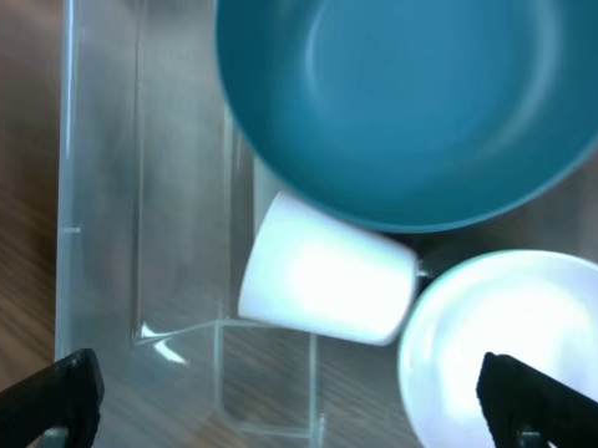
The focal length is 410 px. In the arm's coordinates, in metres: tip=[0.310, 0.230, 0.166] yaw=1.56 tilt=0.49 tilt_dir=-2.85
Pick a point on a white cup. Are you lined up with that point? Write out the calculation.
White cup: at (330, 278)
Where the gripper would land: (335, 300)
Offset right in the image ≈ -0.003 m
Offset up in the image ≈ 0.012 m
Image right, in the arm's axes = (cos(yaw), sin(yaw)) = (cos(1.56), sin(1.56)) = (0.011, 1.000)
Image up, in the arm's axes = (-sin(yaw), cos(yaw)) = (-1.000, 0.011)
Move = offset right × image right + offset up × image up = -0.003 × (0.011, 1.000) + 0.012 × (-1.000, 0.011) = (-0.012, -0.003) m
Goal = tip + move = (0.310, 0.230) + (-0.012, -0.003) = (0.298, 0.227) m
Length of the move = √((-0.012)² + (-0.003)²) = 0.012 m
Lined up (within 0.02 m)? 0.012 < 0.02, so yes
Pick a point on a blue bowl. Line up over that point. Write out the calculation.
Blue bowl: at (424, 106)
Where the gripper would land: (335, 300)
Offset right in the image ≈ 0.049 m
Offset up in the image ≈ 0.111 m
Image right, in the arm's axes = (cos(yaw), sin(yaw)) = (cos(1.56), sin(1.56)) = (0.011, 1.000)
Image up, in the arm's axes = (-sin(yaw), cos(yaw)) = (-1.000, 0.011)
Move = offset right × image right + offset up × image up = 0.049 × (0.011, 1.000) + 0.111 × (-1.000, 0.011) = (-0.110, 0.050) m
Goal = tip + move = (0.310, 0.230) + (-0.110, 0.050) = (0.200, 0.280) m
Length of the move = √((-0.110)² + 0.050²) = 0.121 m
Lined up to begin with (within 0.02 m)? 0.121 ≥ 0.02, so no
